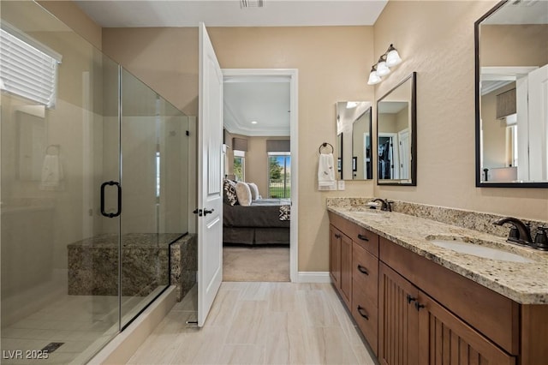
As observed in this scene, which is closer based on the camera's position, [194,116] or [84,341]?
[84,341]

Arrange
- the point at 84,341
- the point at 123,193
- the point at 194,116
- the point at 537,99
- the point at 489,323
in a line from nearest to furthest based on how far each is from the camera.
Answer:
1. the point at 489,323
2. the point at 537,99
3. the point at 84,341
4. the point at 123,193
5. the point at 194,116

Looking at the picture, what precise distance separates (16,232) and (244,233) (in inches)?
109

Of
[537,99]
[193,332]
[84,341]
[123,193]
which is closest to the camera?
[537,99]

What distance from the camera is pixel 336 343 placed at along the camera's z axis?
5.46ft

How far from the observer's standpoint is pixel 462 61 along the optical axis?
1419 millimetres

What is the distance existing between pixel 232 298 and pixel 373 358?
1299mm

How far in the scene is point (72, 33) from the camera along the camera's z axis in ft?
6.60

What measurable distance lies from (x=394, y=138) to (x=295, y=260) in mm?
1600

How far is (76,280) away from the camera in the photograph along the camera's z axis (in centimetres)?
204

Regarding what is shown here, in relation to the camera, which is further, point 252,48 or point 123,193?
point 252,48

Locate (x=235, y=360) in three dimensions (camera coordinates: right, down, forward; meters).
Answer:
(-0.25, 1.12, 1.51)

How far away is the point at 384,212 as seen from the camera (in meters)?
2.18

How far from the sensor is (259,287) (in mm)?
2561

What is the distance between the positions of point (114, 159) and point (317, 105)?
6.86 ft

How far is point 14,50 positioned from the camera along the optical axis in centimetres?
159

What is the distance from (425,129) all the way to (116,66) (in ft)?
8.94

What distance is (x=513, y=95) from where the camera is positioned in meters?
1.12

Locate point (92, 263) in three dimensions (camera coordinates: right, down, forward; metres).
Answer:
(-1.58, 0.70, 2.09)

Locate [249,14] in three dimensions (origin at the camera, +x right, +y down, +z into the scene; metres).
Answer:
(-0.25, -1.74, 2.49)

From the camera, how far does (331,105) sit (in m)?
2.67

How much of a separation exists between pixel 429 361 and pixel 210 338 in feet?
4.57
